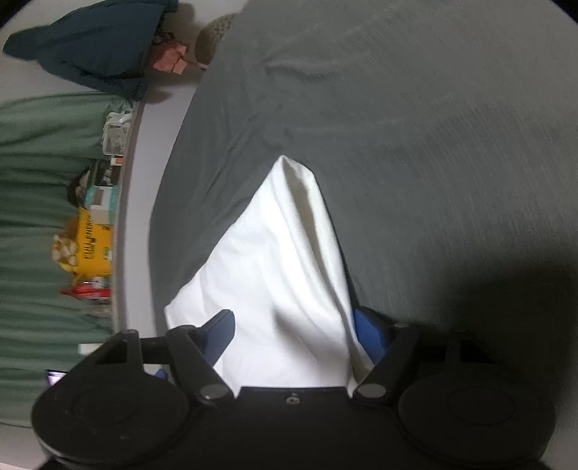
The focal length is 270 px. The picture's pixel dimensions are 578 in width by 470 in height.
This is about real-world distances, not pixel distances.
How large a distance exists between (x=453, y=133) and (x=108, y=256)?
139.4 cm

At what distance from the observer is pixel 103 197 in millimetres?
1041

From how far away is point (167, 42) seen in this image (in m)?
0.898

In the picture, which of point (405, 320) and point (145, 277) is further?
point (145, 277)

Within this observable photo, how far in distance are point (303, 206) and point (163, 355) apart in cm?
10.3

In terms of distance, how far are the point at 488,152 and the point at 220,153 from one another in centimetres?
24.4

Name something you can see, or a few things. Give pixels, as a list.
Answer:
- green curtain [40,217]

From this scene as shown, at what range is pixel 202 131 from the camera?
1.060 ft

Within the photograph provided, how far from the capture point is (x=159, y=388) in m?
0.054

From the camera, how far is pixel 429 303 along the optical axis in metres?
0.093

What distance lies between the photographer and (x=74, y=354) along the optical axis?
97.4 centimetres

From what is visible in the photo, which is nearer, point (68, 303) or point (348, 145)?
point (348, 145)

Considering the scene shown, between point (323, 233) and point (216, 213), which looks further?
point (216, 213)

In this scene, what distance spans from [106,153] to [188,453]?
5.222ft

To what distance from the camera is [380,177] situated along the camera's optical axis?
0.358 feet

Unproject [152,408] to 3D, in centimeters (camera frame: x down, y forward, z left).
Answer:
(3.5, 4.7, 3.2)

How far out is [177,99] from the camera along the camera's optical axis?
121.8 centimetres

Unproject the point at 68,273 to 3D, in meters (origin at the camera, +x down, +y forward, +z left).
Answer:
(0.121, 1.070, 1.222)
